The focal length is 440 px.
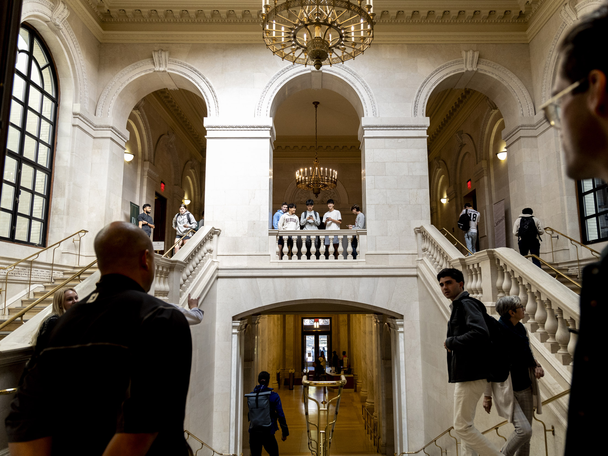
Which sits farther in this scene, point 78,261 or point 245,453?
point 245,453

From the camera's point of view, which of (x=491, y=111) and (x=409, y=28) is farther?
(x=491, y=111)

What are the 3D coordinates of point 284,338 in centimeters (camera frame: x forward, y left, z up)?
(2342, 102, -586)

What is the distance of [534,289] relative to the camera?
16.9 ft

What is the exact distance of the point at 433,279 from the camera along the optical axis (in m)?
8.47

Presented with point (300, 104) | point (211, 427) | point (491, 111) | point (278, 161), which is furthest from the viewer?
point (278, 161)

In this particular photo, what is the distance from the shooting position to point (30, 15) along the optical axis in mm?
8884

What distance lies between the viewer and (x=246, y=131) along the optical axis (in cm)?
1070

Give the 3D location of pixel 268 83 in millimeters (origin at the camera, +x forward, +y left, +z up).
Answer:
(10943, 881, 3573)

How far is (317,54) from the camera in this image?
6.97m

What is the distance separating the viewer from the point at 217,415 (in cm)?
915

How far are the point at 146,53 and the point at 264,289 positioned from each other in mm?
6722

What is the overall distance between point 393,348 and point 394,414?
142cm

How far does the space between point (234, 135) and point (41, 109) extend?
13.5 feet

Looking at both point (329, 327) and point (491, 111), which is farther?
point (329, 327)

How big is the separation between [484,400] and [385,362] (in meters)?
8.77

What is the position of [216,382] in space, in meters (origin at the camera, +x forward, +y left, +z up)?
(9.26, 1.82, -3.22)

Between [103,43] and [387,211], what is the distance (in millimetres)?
8317

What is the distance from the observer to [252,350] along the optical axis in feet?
41.9

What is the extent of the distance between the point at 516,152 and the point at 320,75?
5212mm

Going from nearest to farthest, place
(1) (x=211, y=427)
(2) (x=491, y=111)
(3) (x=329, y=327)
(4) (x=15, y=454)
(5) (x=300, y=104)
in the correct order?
1. (4) (x=15, y=454)
2. (1) (x=211, y=427)
3. (2) (x=491, y=111)
4. (5) (x=300, y=104)
5. (3) (x=329, y=327)

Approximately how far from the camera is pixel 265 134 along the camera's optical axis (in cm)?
1069

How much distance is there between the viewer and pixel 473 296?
691 cm
